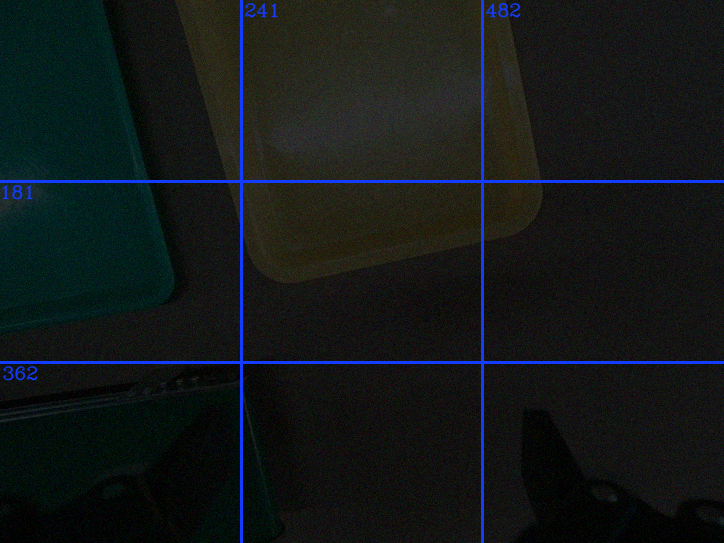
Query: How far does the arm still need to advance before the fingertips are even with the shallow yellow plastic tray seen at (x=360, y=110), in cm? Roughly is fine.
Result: 30
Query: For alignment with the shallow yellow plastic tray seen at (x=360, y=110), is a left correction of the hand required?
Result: yes
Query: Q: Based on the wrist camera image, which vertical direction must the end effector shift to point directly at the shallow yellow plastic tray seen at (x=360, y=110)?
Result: up
